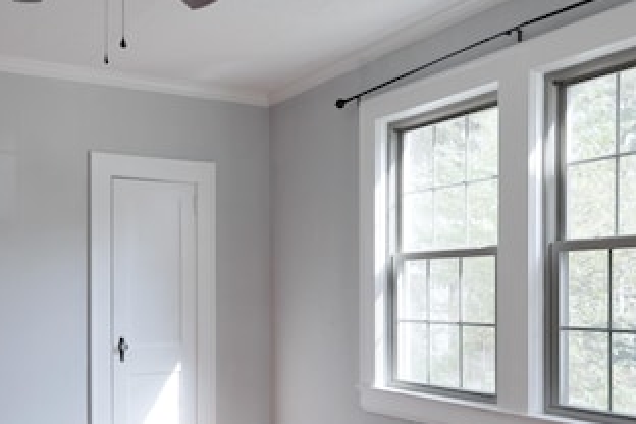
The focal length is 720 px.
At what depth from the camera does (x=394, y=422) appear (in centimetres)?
418

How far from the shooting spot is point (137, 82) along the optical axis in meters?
4.89

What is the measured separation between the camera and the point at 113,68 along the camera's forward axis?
15.3 ft

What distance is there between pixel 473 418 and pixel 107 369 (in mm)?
2300

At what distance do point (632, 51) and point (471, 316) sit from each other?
1.41m

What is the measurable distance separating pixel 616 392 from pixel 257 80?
302cm

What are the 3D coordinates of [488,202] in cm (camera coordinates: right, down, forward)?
(84, -3, 391)

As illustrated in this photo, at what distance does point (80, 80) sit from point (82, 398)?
6.83 ft

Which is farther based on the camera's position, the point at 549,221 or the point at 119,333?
the point at 119,333

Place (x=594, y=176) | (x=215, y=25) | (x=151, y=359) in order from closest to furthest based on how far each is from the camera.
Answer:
(x=594, y=176) → (x=215, y=25) → (x=151, y=359)

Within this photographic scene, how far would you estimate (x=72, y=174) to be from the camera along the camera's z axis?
15.0ft

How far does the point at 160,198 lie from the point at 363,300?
1.57 meters

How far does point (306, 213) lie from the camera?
16.5 ft

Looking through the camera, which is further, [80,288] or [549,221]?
[80,288]

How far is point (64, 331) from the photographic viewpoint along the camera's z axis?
4409 millimetres

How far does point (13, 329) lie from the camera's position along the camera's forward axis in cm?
422

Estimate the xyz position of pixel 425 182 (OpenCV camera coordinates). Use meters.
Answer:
(0.58, -0.15, 4.32)

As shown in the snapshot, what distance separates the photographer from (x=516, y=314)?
3.53 meters

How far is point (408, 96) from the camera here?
4.25 meters

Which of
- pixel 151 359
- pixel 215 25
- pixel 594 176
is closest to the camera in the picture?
pixel 594 176

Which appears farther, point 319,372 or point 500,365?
point 319,372

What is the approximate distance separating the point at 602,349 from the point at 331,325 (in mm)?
1792

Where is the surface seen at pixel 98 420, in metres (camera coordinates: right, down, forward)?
(-1.42, 1.36, 4.46)
